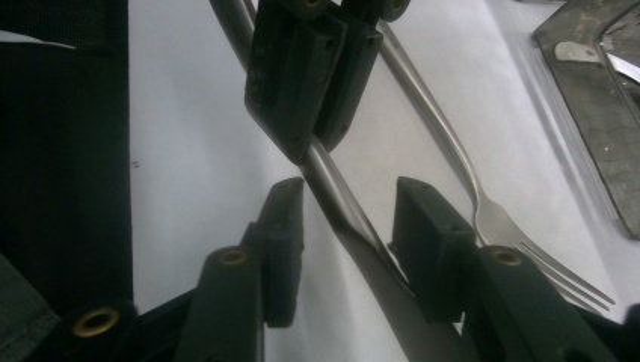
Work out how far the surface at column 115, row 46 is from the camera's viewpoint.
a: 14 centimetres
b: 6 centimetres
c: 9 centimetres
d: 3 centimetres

a

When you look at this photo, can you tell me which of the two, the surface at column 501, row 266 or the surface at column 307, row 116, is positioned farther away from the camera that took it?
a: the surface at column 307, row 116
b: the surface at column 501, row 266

a

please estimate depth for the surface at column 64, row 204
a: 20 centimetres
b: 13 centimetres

b

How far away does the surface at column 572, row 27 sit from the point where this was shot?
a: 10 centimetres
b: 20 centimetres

b

